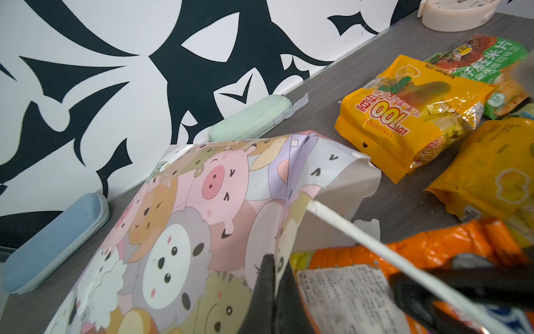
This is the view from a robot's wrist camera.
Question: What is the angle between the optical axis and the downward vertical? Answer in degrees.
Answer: 37

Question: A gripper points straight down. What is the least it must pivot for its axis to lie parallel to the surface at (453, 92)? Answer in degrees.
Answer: 78

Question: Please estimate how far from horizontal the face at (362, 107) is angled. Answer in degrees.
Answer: 33

